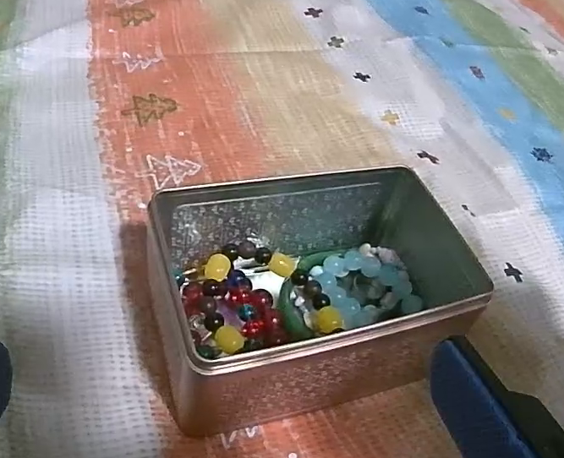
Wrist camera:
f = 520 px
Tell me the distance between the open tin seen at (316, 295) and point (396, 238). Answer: 0.058 metres
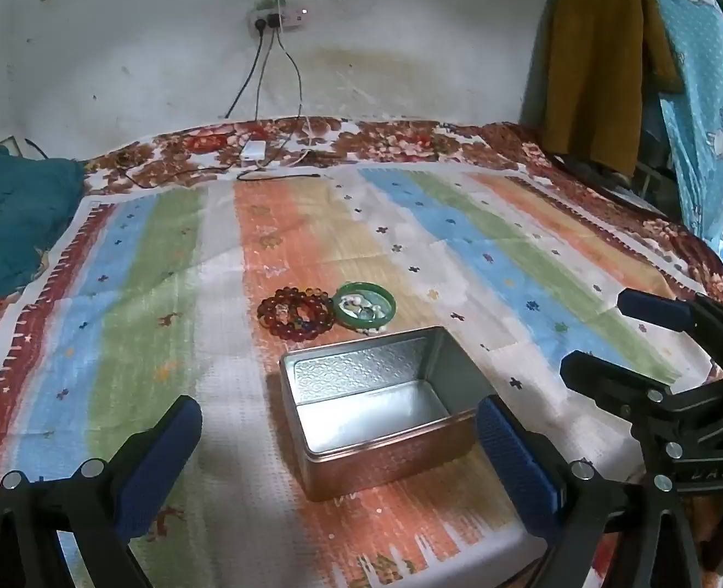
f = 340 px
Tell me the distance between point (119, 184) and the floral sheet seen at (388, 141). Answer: 0.806 metres
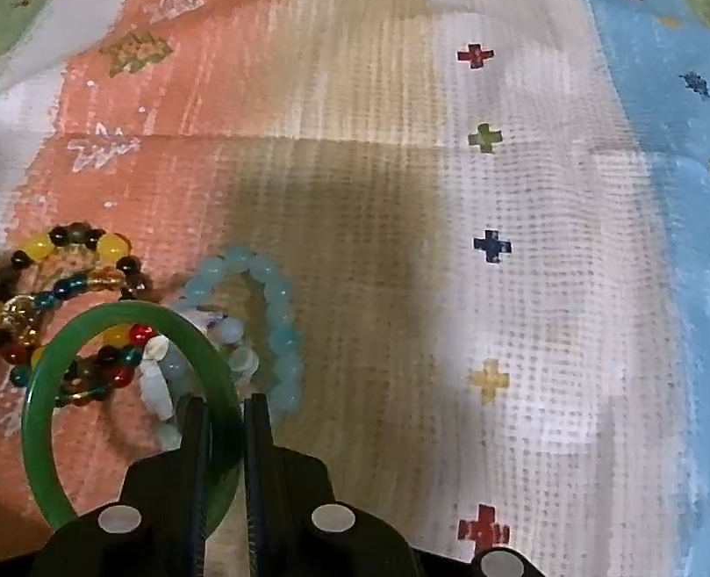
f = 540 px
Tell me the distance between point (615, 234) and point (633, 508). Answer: 0.113 metres
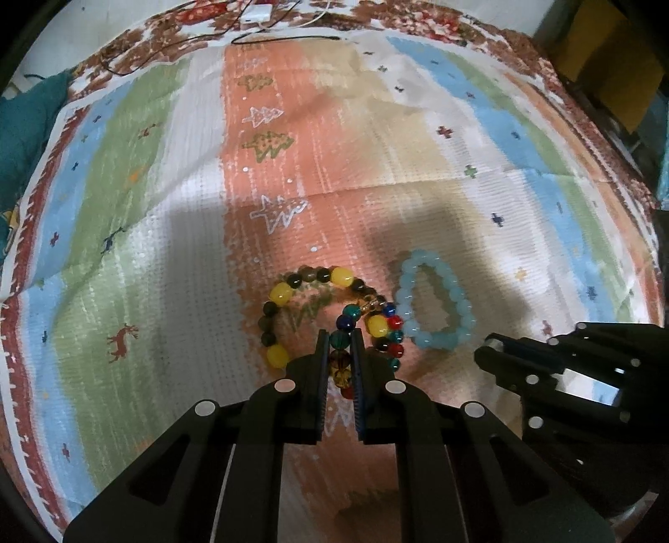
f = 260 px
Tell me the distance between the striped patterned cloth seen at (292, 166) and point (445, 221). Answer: 0.134 metres
